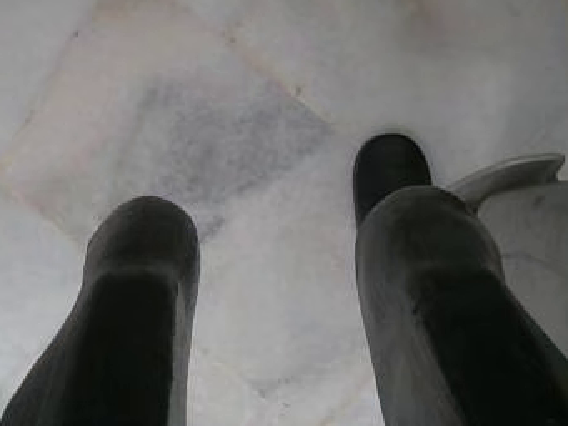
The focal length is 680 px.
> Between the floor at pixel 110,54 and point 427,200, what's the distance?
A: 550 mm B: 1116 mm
A
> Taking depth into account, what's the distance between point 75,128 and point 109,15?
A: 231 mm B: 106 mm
B
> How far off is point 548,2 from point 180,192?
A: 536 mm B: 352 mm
B
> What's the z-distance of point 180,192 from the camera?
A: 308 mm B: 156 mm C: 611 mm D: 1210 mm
C
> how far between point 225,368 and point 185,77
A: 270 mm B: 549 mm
A
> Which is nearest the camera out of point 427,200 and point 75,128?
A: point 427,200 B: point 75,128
A
